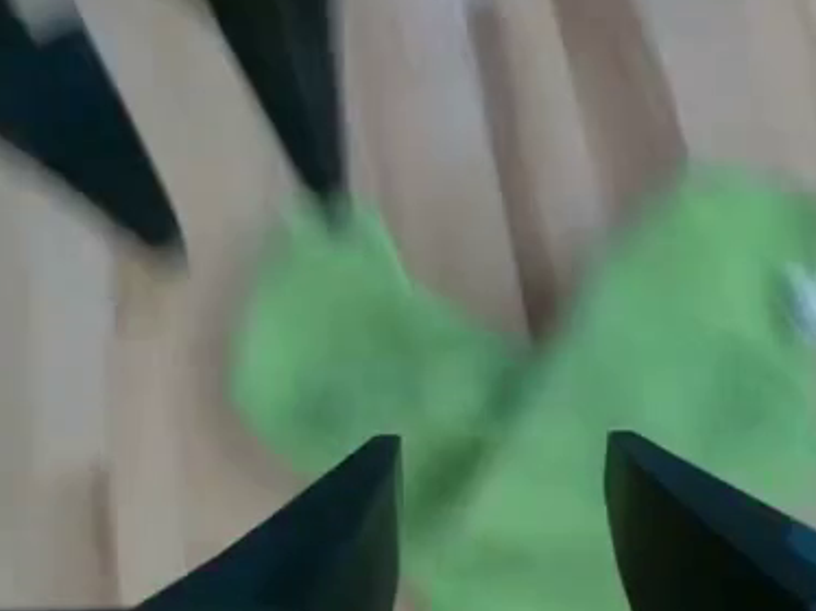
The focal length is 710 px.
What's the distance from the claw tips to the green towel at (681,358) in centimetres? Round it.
roughly 21 cm
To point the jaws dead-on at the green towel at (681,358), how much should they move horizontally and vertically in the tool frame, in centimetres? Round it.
right by 9 cm, down by 6 cm
